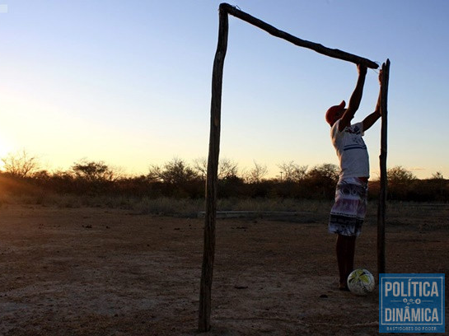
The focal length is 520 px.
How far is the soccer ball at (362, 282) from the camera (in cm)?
537.5
